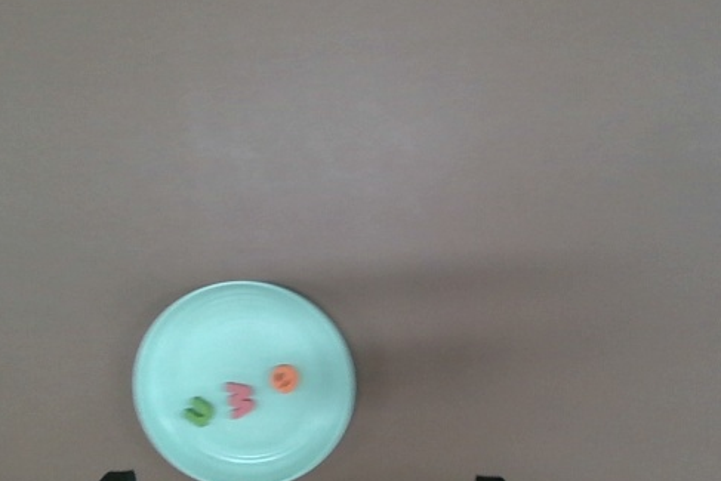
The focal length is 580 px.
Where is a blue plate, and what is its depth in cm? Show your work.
Position in the image: (245, 372)
Opposite edges: (133, 385), (354, 385)
Size in the image = 354 - 133 = 221 px
Real size ~ 20.2 cm
Distance = focal length * real size / size in the image = 580 * 20.2 / 221 = 53.0 cm
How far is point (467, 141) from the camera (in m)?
0.525
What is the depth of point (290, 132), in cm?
52.3
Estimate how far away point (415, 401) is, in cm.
55.4
